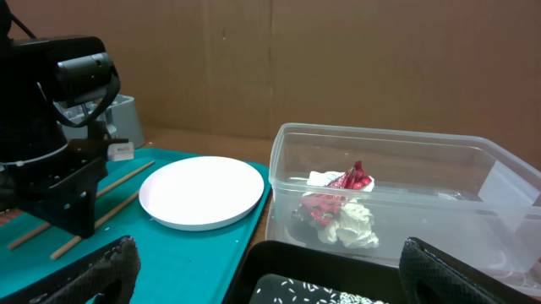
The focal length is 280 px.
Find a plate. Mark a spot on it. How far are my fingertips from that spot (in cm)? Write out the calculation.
Where the fingertips would meet: at (267, 251), depth ~ 9.5 cm
Plate: at (201, 192), depth ~ 42.9 cm
Forward = object depth - fingertip depth = 42.9 - 9.5 = 33.4 cm
Right of the fingertips ~ -10.4 cm
Down from the fingertips ~ 3.1 cm
Total distance = sqrt(forward**2 + right**2 + down**2) = sqrt(33.4**2 + (-10.4)**2 + 3.1**2) = 35.1 cm
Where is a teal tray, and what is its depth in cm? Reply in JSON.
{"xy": [190, 260], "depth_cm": 31.6}
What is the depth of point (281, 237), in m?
0.332
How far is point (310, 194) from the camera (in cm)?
28.9
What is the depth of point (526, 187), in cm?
32.4
